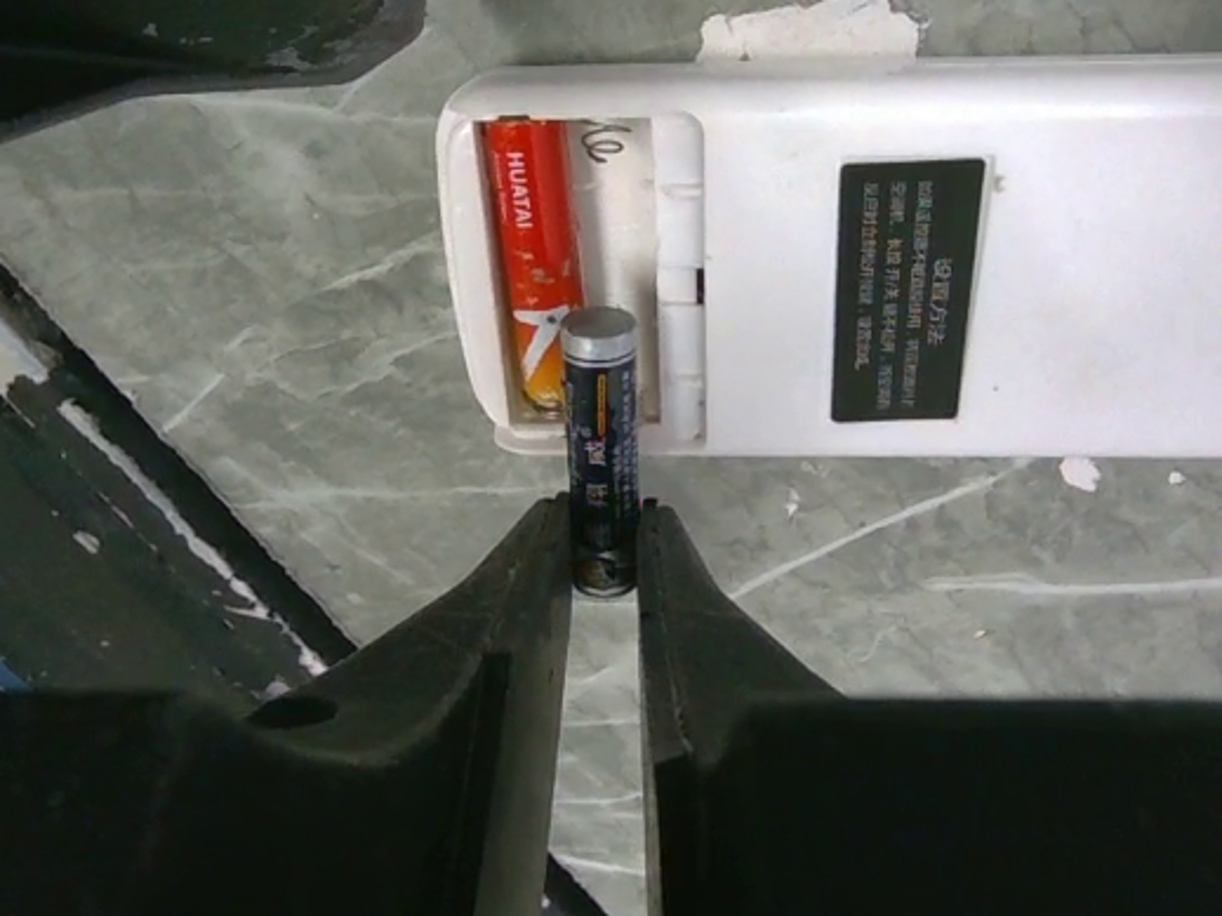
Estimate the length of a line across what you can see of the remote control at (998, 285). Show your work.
Physical size ≈ 5.3 cm
Endpoints: (998, 60), (998, 455)
Size in the image = 455 - 60 = 395 px
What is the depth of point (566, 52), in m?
0.134
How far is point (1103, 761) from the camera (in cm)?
3.2
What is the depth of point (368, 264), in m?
0.153
